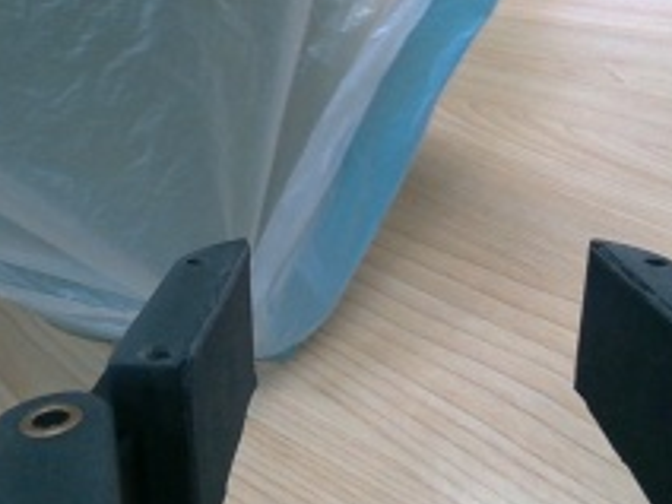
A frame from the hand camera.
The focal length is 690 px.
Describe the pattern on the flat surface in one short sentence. It has a light wood grain with thin, roughly parallel lines.
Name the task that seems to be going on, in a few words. Possibly reaching for or handling thin plastic
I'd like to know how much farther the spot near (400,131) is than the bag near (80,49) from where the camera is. Around 5.9 centimetres
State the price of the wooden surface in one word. Unknown
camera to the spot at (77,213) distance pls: Around 17.3 centimetres
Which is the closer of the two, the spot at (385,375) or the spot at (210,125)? The spot at (210,125)
